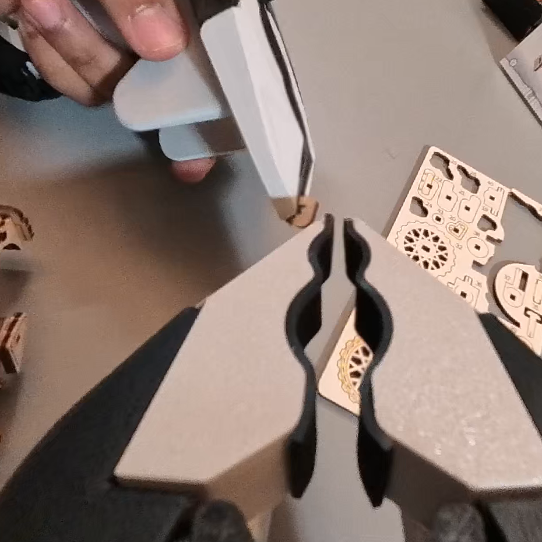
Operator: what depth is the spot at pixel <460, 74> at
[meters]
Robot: approx. 0.310m
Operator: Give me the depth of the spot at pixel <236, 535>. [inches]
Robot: approx. 2.3in
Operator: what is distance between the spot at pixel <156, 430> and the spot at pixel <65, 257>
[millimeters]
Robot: approx. 141mm
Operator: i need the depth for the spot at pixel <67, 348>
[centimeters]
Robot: approx. 18.1cm
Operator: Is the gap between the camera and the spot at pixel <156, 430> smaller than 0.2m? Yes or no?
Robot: yes
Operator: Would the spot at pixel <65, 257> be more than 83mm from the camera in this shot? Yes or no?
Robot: yes
